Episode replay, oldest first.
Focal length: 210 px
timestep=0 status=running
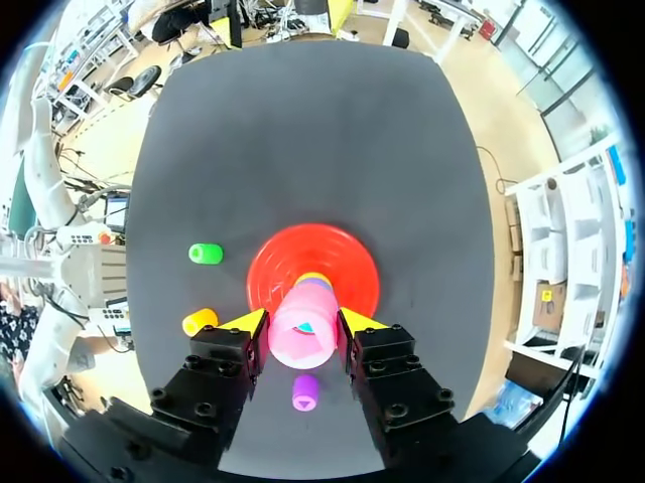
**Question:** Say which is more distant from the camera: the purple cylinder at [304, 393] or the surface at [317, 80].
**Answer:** surface at [317, 80]

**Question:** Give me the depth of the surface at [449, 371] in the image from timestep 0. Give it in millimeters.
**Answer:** 247

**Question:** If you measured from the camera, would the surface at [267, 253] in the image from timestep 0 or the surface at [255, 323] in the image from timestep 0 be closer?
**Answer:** surface at [255, 323] in the image from timestep 0

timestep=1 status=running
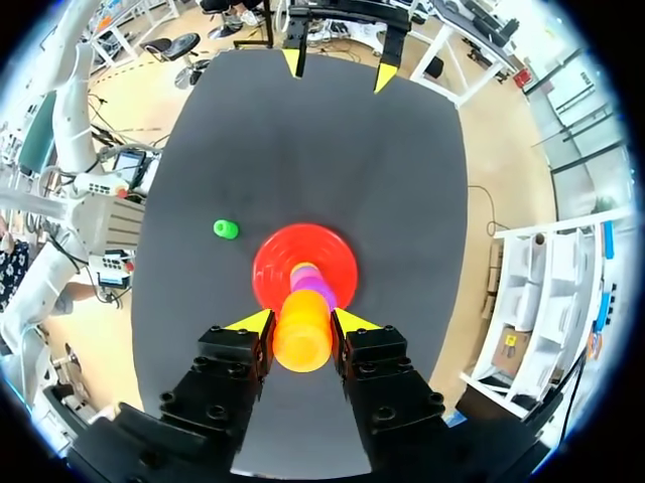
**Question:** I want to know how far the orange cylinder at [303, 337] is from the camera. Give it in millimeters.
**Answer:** 91

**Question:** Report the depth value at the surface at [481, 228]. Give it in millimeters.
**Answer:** 1092

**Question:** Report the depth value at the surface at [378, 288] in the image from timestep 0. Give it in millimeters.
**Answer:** 254

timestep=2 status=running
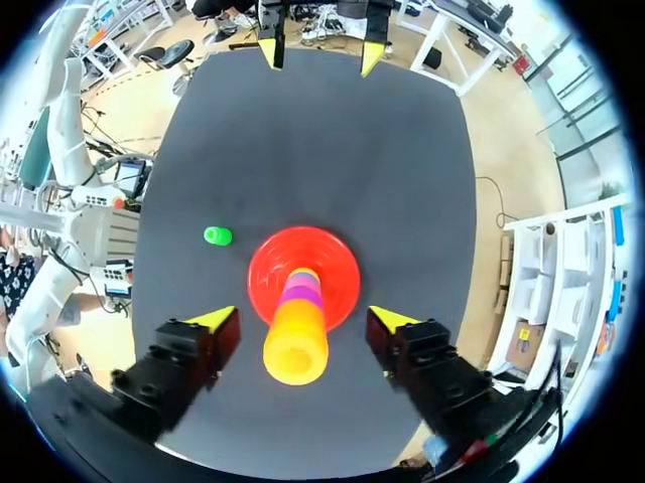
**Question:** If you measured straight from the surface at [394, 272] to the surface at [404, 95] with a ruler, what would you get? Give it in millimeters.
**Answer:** 378

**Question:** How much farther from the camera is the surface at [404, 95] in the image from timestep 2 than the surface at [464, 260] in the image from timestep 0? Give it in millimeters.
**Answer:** 93

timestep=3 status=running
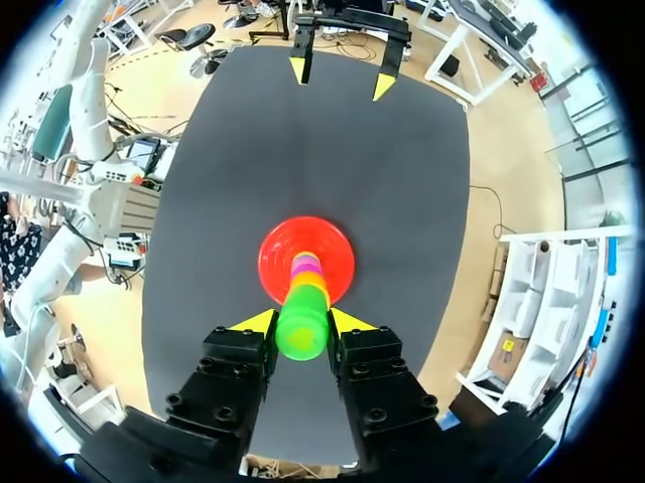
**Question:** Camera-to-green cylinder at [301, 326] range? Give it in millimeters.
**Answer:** 96

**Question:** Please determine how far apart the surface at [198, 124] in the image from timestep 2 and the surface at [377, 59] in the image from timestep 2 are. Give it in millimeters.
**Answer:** 376

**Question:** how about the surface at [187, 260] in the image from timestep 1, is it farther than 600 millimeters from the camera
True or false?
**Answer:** false

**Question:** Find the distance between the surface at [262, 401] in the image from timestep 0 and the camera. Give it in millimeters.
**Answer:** 257

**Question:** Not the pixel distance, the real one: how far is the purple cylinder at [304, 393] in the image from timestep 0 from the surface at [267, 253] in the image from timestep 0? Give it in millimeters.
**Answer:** 192

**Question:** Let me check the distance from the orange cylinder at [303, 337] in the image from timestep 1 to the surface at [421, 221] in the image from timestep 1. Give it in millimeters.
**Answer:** 357

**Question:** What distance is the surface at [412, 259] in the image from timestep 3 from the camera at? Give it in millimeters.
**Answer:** 381

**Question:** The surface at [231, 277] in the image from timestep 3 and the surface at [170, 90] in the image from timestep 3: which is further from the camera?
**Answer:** surface at [170, 90] in the image from timestep 3

